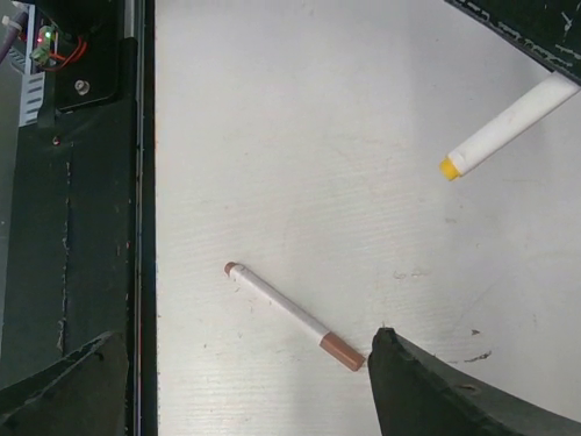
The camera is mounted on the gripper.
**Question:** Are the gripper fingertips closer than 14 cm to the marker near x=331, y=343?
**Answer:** no

